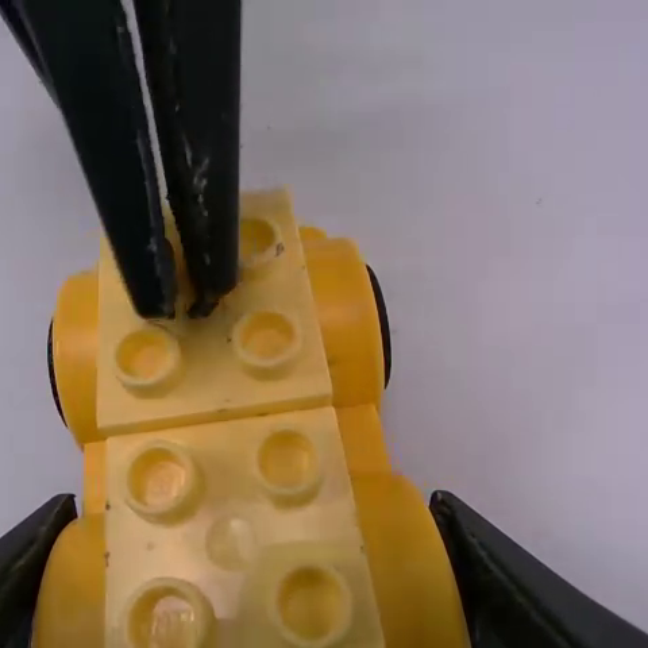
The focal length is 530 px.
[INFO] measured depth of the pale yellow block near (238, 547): 66 mm
